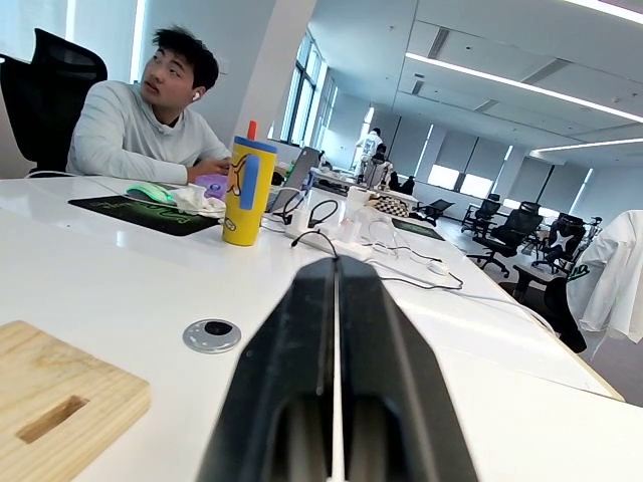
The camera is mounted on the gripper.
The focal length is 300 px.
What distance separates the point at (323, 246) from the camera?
755 mm.
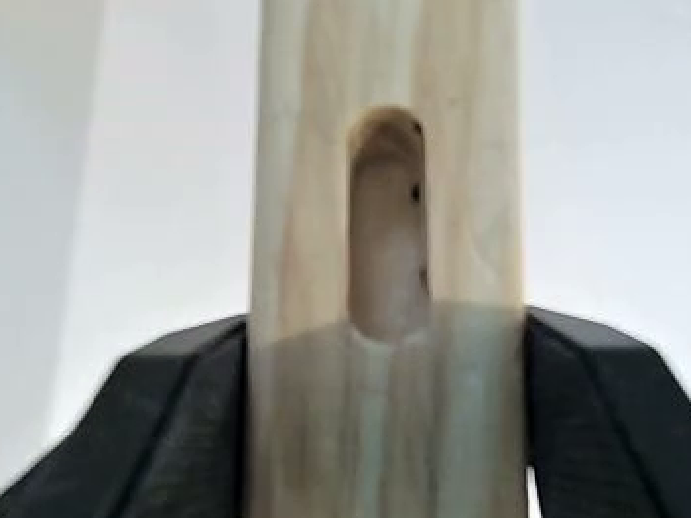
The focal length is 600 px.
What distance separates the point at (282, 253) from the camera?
89 mm.
